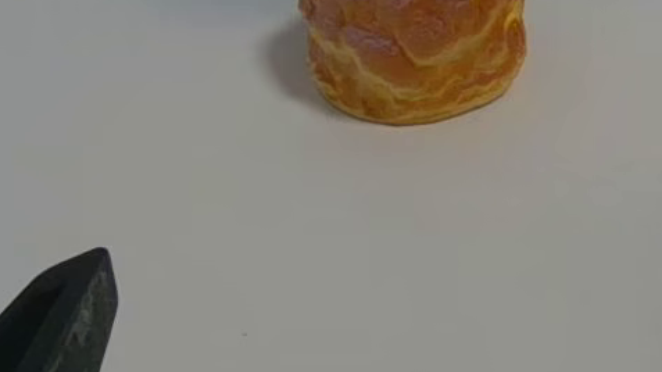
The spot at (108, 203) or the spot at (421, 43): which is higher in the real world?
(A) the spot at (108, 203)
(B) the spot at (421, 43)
(B)
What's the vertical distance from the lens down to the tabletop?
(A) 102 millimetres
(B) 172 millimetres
(B)
